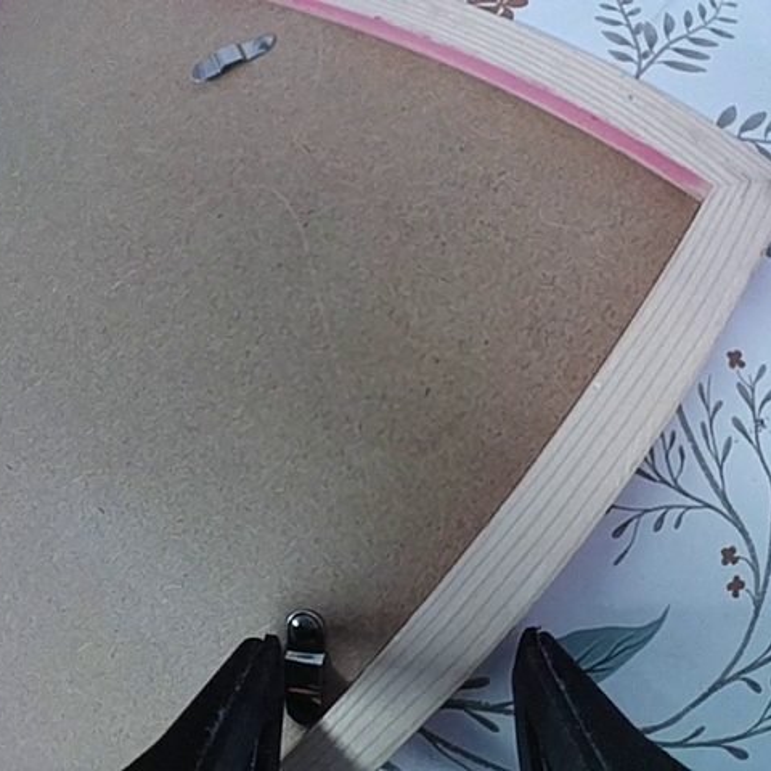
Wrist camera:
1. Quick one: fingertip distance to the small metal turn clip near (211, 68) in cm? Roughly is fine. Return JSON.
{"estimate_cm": 16}
